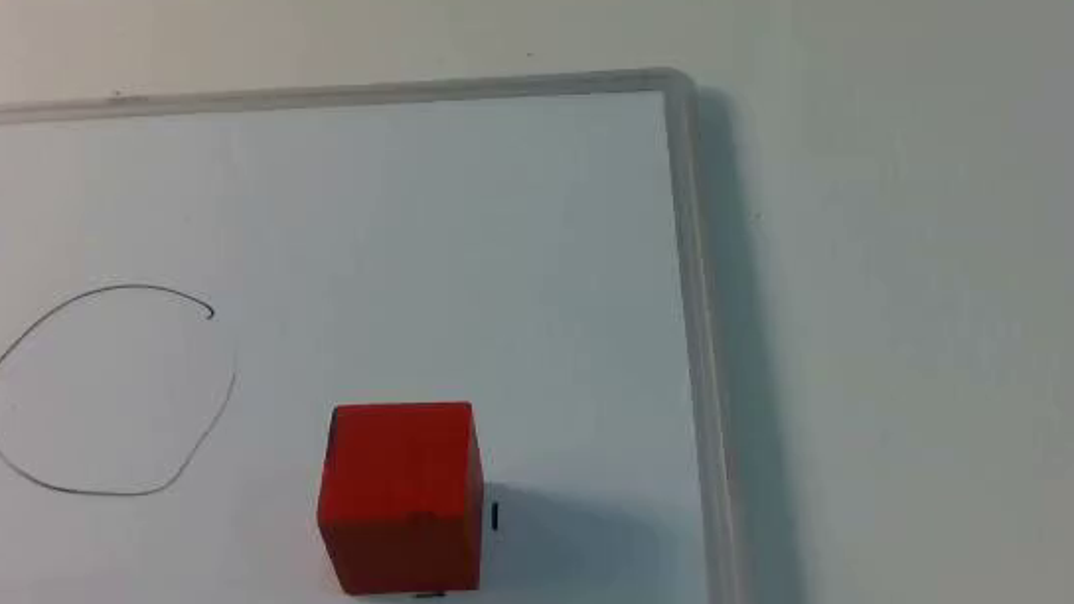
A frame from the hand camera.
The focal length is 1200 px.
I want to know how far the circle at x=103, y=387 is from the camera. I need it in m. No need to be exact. 0.51 metres
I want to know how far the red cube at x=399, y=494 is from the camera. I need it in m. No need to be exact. 0.40 metres
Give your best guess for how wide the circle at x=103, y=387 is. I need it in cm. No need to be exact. 11 centimetres
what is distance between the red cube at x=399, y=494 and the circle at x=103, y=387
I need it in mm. 183 millimetres
